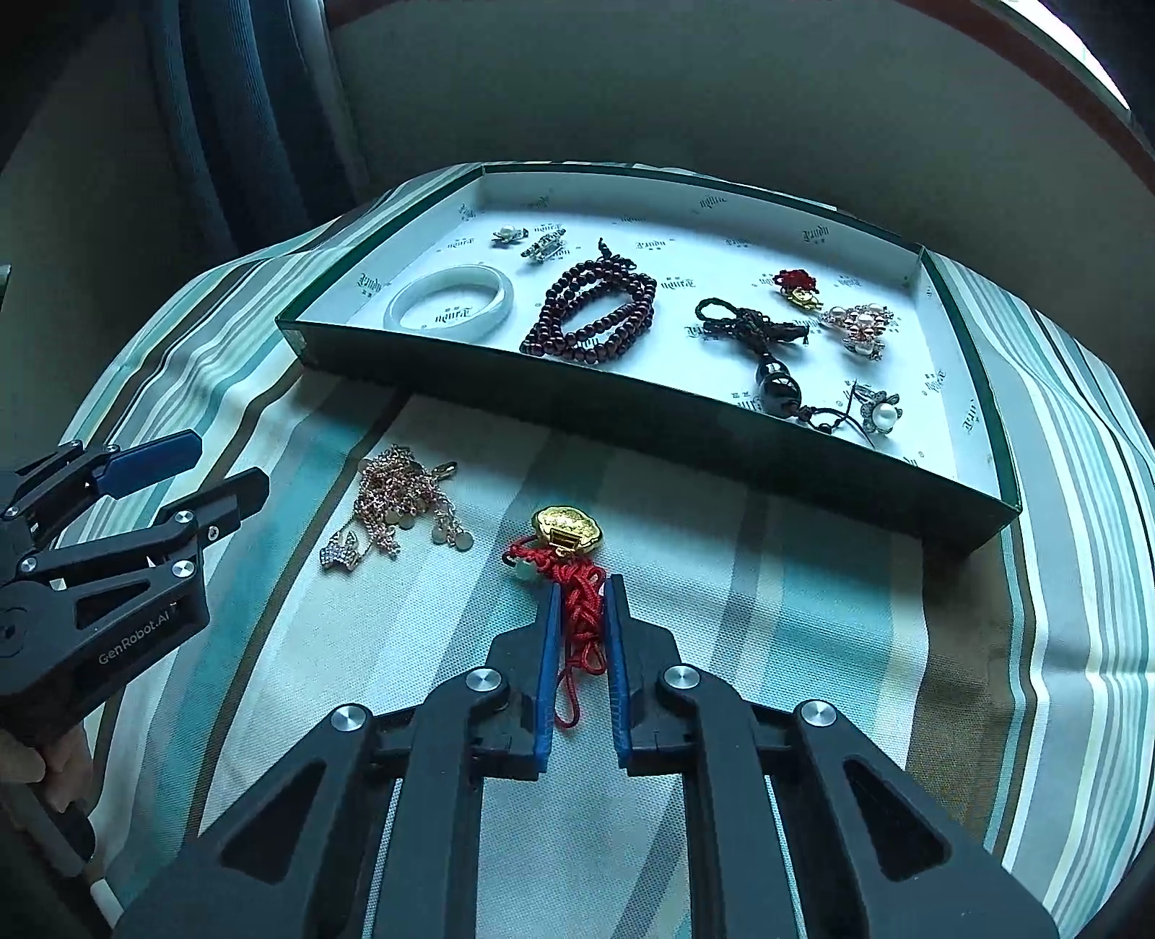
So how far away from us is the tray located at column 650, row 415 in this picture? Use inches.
5.4 in.

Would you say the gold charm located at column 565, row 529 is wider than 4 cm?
No.

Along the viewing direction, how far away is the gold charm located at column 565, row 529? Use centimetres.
13.2 cm.

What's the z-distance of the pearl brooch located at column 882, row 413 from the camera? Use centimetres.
14.7 cm.

